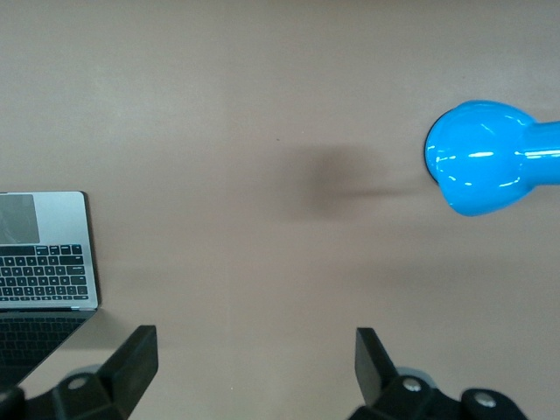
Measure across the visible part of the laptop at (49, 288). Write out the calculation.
True size ≈ 25.6 cm
Edges: (49, 192), (49, 353)
Apparent size = 353 − 192 = 161 px
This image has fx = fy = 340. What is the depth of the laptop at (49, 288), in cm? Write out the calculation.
Depth = focal length × true size ÷ apparent size = 340 × 25.6 ÷ 161 = 54.1 cm
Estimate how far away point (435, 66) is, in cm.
53.7
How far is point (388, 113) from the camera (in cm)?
55.0
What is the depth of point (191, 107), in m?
0.55
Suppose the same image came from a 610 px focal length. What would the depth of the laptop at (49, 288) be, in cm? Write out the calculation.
Depth = focal length × true size ÷ apparent size = 610 × 25.6 ÷ 161 = 97.0 cm
